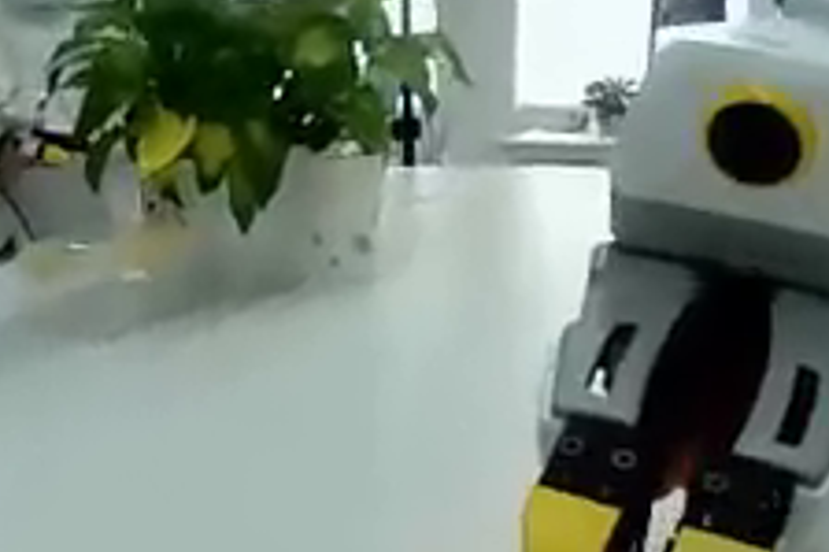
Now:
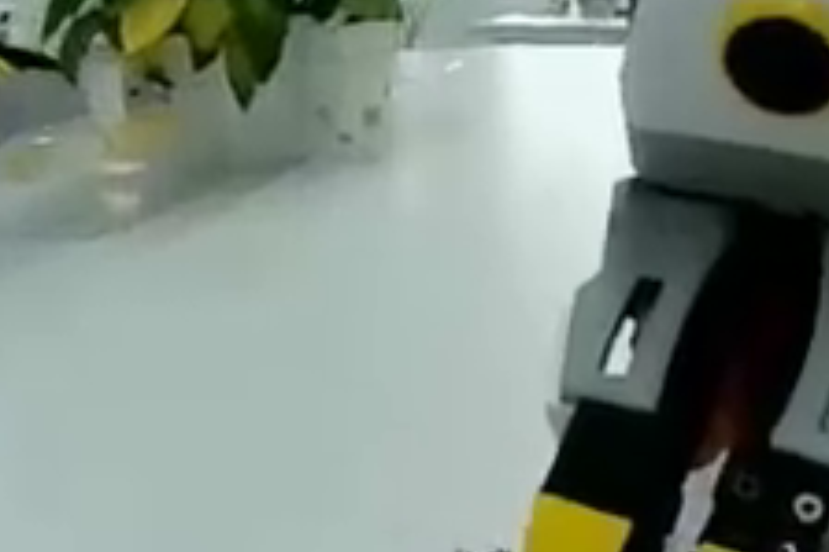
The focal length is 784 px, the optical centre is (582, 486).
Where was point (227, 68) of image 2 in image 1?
[229, 194]
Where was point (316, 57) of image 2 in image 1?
[311, 186]
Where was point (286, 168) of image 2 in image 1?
[283, 287]
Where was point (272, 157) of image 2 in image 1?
[269, 277]
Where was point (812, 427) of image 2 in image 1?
moved
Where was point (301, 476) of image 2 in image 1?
[246, 547]
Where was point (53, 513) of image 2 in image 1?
out of view
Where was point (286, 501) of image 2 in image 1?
out of view
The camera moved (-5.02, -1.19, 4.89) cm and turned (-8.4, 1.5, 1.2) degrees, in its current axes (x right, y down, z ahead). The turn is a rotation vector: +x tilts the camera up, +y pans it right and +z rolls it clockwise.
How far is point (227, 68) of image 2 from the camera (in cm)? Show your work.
Match in image 1: (229, 194)
Lens distortion: too large to triangulate
Depth by eye ~ 45.5 cm
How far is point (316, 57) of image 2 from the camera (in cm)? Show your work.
Match in image 1: (311, 186)
Lens distortion: too large to triangulate
Depth by eye ~ 50.8 cm
